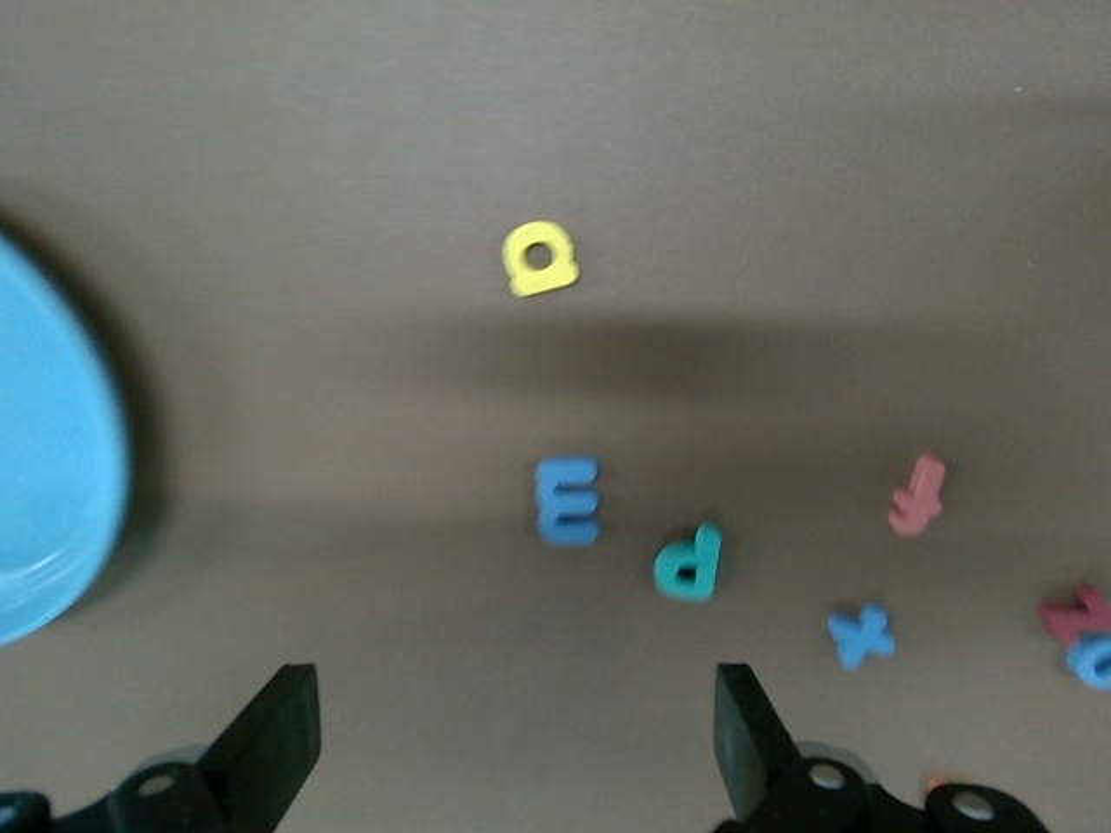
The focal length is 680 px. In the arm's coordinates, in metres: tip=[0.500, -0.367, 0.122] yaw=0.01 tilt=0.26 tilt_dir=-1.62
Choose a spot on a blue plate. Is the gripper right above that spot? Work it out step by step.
Blue plate: at (63, 434)
Going straight down, the gripper lands at: (538, 481)
Error right in the image: about -0.186 m
Error up in the image: about 0.025 m
Image right, in the arm's axes = (cos(yaw), sin(yaw)) = (cos(0.01), sin(0.01)) = (1.000, 0.010)
Image up, in the arm's axes = (-sin(yaw), cos(yaw)) = (-0.010, 1.000)
Move = error right * image right + error up * image up = -0.186 * (1.000, 0.010) + 0.025 * (-0.010, 1.000) = (-0.186, 0.023) m
Target = tip + move = (0.500, -0.367) + (-0.186, 0.023) = (0.314, -0.344) m
Distance to move = sqrt((-0.186)^2 + 0.023^2) = 0.187 m
Lined up (within 0.02 m)? 0.187 >= 0.02, so no
